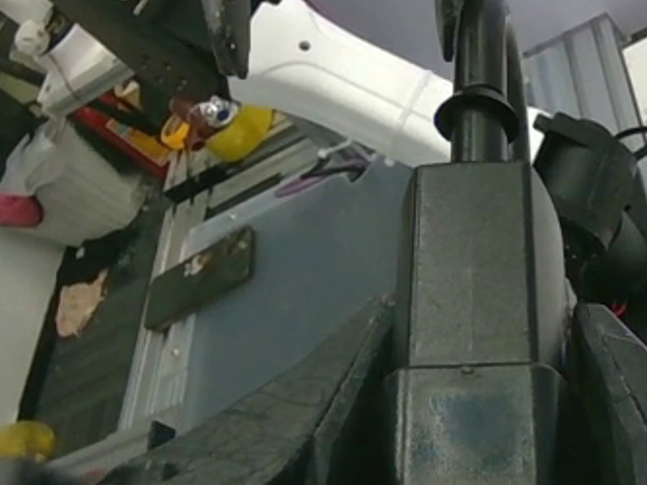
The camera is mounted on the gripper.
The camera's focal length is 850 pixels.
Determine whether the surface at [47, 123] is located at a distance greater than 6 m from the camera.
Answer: no
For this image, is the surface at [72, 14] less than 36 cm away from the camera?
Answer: no
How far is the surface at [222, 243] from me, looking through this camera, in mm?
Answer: ~948 mm
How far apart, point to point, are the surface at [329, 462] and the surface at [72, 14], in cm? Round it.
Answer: ~48 cm
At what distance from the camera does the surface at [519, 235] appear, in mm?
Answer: ~111 mm
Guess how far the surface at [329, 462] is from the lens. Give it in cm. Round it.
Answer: ~9 cm
